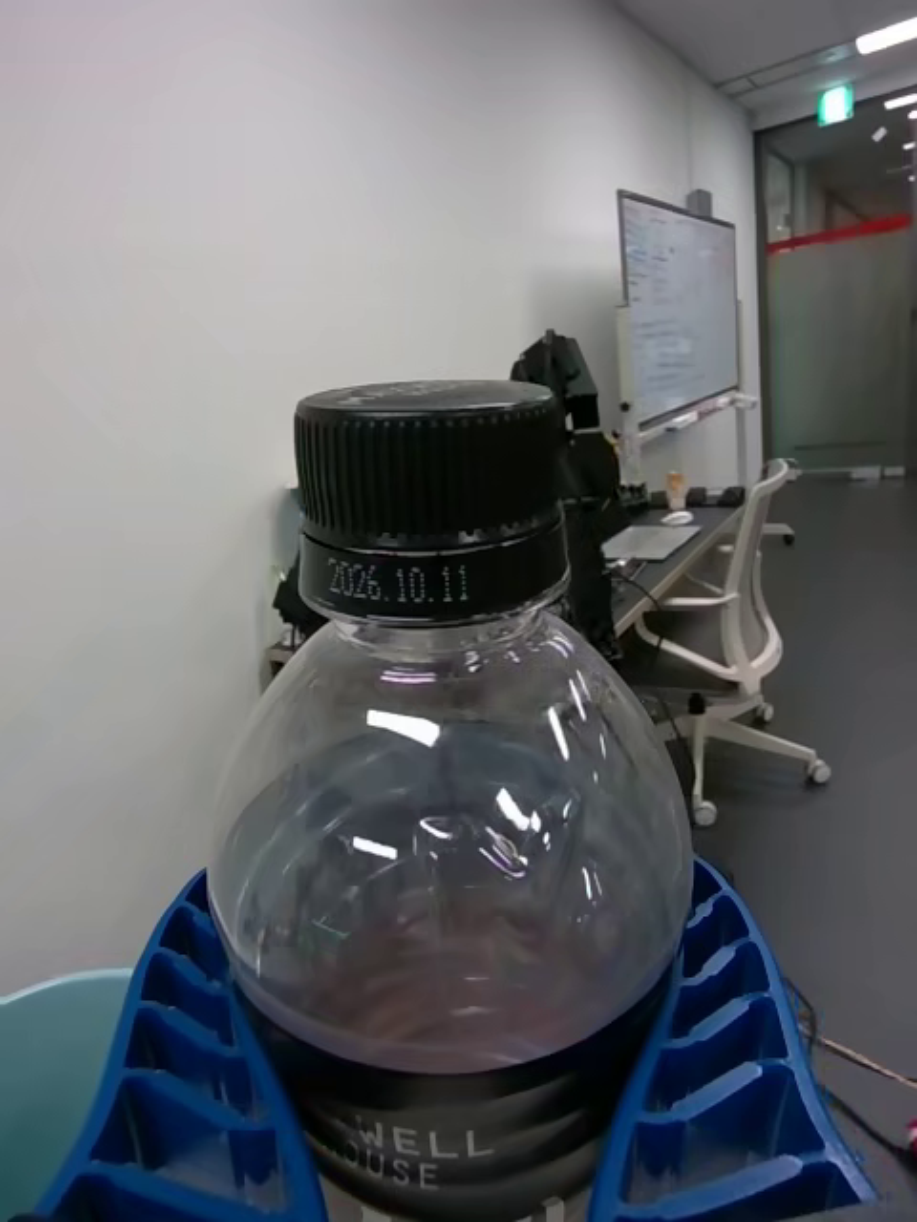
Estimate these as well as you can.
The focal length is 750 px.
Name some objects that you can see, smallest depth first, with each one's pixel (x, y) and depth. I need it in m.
light teal bin: [56, 1035], 0.348 m
white office chair: [749, 642], 2.094 m
laptop: [646, 543], 2.237 m
desk: [715, 524], 2.338 m
white computer mouse: [681, 518], 2.431 m
whiteboard: [679, 268], 3.330 m
green exit sign: [835, 105], 5.332 m

